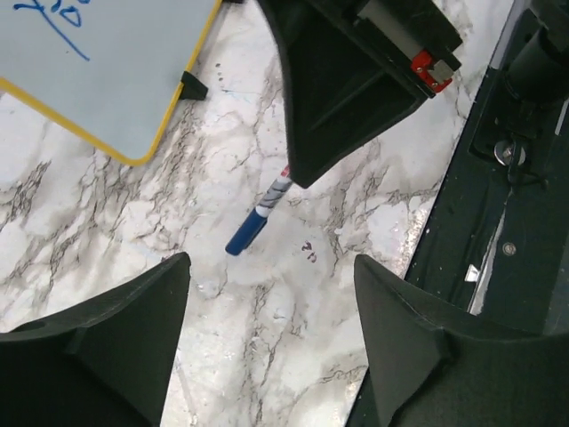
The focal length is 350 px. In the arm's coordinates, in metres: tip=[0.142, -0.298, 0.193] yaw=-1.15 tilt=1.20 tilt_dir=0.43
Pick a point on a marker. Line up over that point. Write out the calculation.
Marker: pixel (255, 221)
Spot straight below the gripper: (284, 302)
Error right in the image ≈ -0.016 m
Error up in the image ≈ 0.040 m
Image right, in the arm's axes = (cos(yaw), sin(yaw)) = (cos(-1.15), sin(-1.15)) = (0.408, -0.913)
Image up, in the arm's axes = (-sin(yaw), cos(yaw)) = (0.913, 0.408)
Move = error right · image right + error up · image up = -0.016 · (0.408, -0.913) + 0.040 · (0.913, 0.408) = (0.030, 0.031) m
Goal = tip + move = (0.142, -0.298) + (0.030, 0.031) = (0.172, -0.267) m
Length of the move = √(0.030² + 0.031²) = 0.043 m
Lined up to begin with (within 0.02 m)? 0.043 ≥ 0.02, so no
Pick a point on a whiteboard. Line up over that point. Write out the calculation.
Whiteboard: pixel (100, 66)
Spot straight below the gripper: (284, 302)
Error right in the image ≈ -0.150 m
Error up in the image ≈ 0.179 m
Image right, in the arm's axes = (cos(yaw), sin(yaw)) = (cos(-1.15), sin(-1.15)) = (0.408, -0.913)
Image up, in the arm's axes = (-sin(yaw), cos(yaw)) = (0.913, 0.408)
Move = error right · image right + error up · image up = -0.150 · (0.408, -0.913) + 0.179 · (0.913, 0.408) = (0.102, 0.210) m
Goal = tip + move = (0.142, -0.298) + (0.102, 0.210) = (0.244, -0.088) m
Length of the move = √(0.102² + 0.210²) = 0.233 m
Lined up to begin with (within 0.02 m)? 0.233 ≥ 0.02, so no
